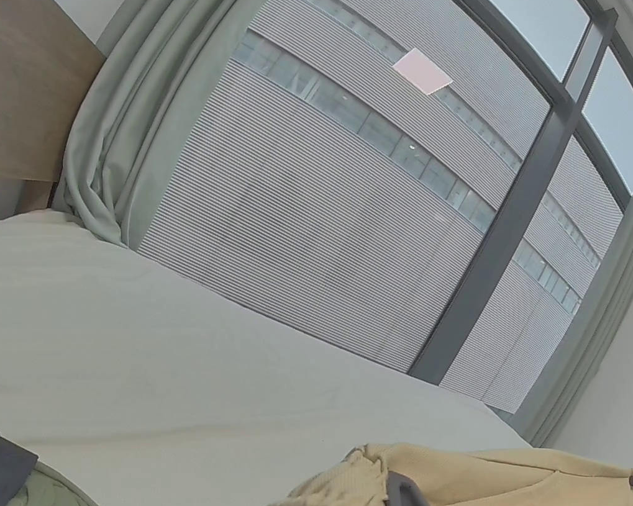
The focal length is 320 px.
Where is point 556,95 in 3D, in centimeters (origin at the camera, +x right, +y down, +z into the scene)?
(118.0, -87.0, 132.5)

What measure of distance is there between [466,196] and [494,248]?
0.27 m

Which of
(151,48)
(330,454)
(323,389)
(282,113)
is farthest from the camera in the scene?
(282,113)

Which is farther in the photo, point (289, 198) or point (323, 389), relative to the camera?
point (289, 198)

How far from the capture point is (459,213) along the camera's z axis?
135.1cm

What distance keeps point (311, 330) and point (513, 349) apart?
3.488 feet

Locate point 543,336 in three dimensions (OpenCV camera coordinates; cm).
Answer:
(124.2, 43.0, 145.7)

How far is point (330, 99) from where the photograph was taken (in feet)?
3.76

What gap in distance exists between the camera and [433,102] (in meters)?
1.24

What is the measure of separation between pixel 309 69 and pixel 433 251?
0.88 metres

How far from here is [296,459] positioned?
1.331ft

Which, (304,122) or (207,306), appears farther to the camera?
(304,122)

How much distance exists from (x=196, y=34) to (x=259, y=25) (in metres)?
0.28

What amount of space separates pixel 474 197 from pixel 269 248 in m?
0.92

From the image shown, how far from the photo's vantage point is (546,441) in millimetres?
1371

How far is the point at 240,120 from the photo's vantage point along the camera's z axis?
3.553ft

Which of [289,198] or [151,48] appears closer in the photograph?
[151,48]

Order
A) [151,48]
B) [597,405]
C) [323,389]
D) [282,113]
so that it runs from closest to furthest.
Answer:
[323,389]
[151,48]
[282,113]
[597,405]

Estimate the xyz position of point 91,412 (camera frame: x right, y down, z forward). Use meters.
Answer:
(-0.263, 0.166, 0.303)

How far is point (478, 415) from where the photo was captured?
42.79 inches

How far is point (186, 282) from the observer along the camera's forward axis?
37.76 inches

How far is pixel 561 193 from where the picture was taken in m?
1.38

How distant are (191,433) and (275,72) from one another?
3.677 ft
